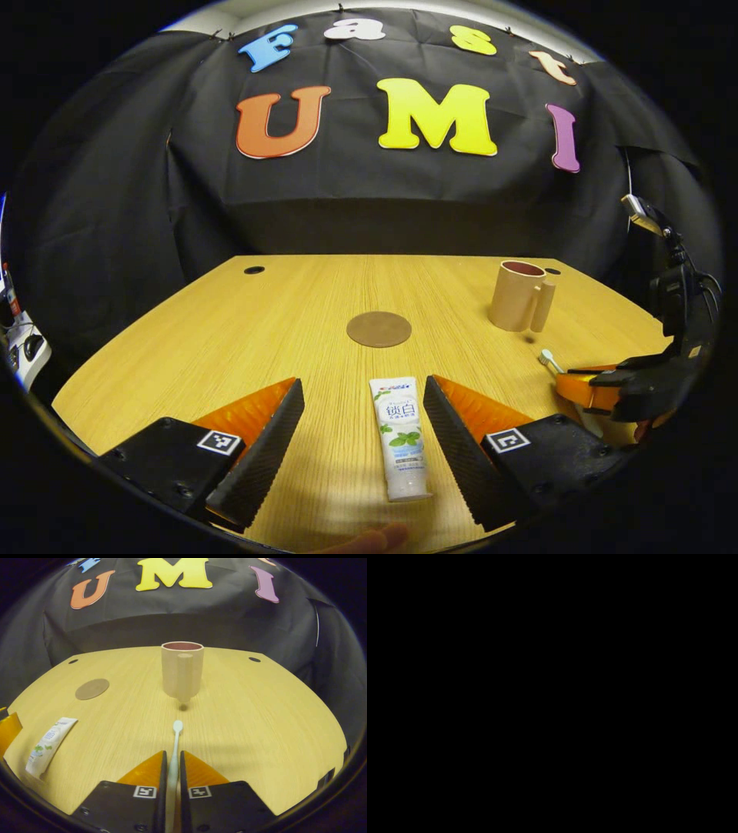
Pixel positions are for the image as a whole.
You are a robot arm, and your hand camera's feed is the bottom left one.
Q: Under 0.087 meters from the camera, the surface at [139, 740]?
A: No.
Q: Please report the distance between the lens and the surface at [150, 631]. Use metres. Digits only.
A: 0.535
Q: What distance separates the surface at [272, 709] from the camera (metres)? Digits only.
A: 0.229
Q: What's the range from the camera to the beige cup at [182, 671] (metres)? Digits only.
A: 0.185
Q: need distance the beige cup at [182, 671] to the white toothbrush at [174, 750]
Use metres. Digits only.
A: 0.122
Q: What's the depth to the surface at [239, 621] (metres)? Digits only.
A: 0.485
